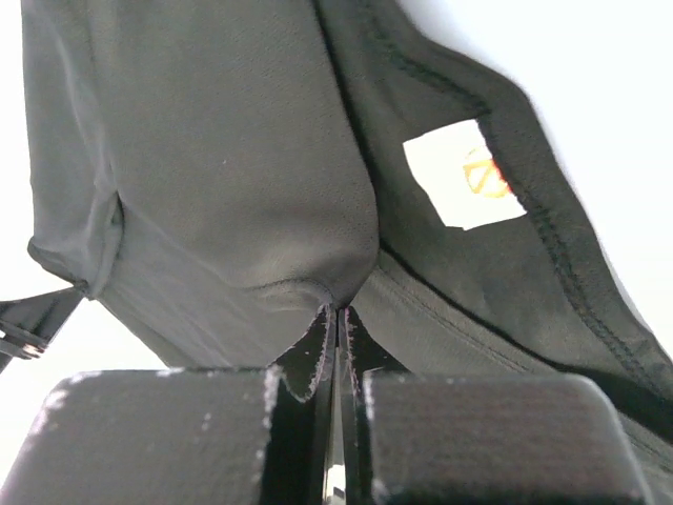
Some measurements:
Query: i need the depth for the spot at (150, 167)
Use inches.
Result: 7.8
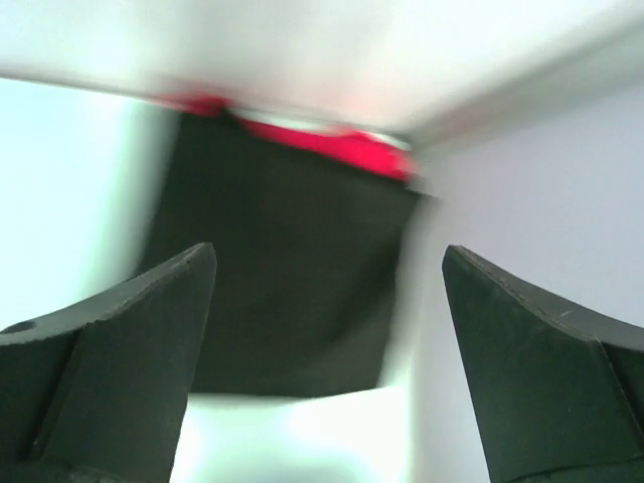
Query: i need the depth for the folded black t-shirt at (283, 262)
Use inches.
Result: 15.0
